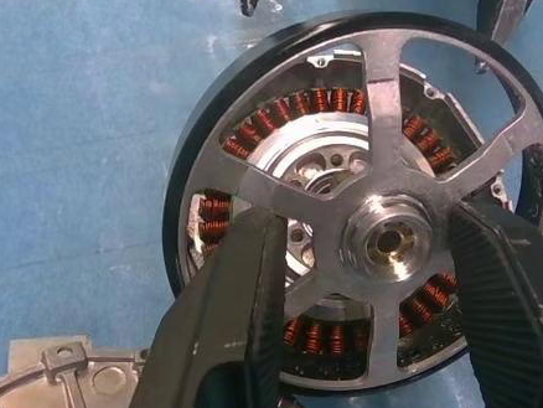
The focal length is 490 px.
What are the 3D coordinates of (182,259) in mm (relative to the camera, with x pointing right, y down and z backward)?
(-20, 12, -112)

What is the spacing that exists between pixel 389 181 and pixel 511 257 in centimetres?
3.1

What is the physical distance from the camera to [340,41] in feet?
0.300

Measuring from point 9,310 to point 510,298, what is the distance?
15.1 centimetres

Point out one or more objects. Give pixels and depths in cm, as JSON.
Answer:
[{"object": "spoked rotor", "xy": [378, 112], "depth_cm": 9.3}]

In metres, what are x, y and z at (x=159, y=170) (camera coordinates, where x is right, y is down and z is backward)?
(-0.039, -0.012, -0.174)

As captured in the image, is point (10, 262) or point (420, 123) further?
point (10, 262)

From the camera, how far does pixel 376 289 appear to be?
10.7 cm

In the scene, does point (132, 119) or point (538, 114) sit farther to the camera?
point (132, 119)

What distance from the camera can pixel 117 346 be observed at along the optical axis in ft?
0.517

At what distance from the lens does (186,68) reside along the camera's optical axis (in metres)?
0.186

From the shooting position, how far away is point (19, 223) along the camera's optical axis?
0.171 metres

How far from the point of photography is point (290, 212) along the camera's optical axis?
0.326 feet

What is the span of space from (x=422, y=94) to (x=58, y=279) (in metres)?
0.128

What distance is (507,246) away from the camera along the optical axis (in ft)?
0.244

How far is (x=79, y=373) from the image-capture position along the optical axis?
0.370 ft

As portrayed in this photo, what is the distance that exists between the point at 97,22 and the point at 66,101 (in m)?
0.036

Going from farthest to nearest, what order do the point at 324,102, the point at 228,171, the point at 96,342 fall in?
the point at 96,342 > the point at 324,102 > the point at 228,171
